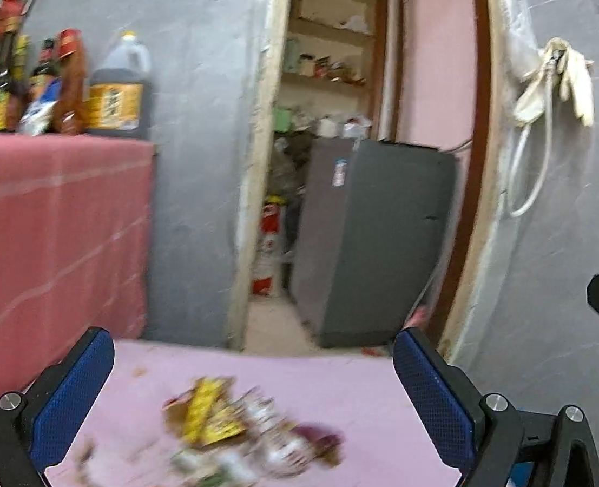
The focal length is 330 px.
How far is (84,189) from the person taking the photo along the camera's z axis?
313 mm

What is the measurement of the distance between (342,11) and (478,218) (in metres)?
1.765

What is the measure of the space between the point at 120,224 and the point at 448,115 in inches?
56.63

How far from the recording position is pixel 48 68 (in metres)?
0.506

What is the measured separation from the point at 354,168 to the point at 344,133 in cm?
93.1

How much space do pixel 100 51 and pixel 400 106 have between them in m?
1.682

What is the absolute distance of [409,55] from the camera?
1.670 m

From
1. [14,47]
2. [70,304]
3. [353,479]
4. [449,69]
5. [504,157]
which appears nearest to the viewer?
[353,479]

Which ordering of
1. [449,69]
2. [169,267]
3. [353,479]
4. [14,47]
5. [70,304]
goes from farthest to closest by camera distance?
[449,69]
[169,267]
[14,47]
[70,304]
[353,479]

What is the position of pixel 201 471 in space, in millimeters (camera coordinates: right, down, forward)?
(-63, 163, 188)

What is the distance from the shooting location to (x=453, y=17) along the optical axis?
1199 mm

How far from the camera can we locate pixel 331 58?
6.319 ft

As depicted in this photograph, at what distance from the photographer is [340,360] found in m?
0.420

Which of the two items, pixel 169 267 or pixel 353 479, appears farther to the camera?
pixel 169 267

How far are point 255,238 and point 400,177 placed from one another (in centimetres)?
68.6

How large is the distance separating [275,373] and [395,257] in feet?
3.313

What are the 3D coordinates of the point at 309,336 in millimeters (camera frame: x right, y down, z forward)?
(52, 410, 1427)

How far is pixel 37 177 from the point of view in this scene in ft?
0.688

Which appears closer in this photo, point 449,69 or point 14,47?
point 14,47

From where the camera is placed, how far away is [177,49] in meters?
0.610

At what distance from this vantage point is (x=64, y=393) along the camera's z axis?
6.3 centimetres

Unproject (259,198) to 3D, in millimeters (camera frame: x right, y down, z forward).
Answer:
(-91, -104, 761)
